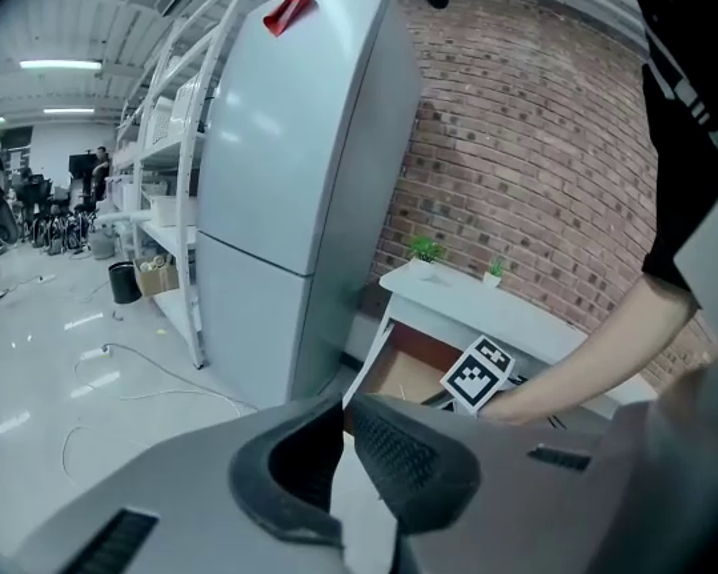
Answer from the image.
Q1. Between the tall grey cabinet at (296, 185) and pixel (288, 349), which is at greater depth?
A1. pixel (288, 349)

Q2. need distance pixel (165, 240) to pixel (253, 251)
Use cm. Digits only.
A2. 56.4

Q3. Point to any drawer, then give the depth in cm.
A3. (402, 365), 51.2 cm

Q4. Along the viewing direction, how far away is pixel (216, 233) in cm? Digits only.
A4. 51.0

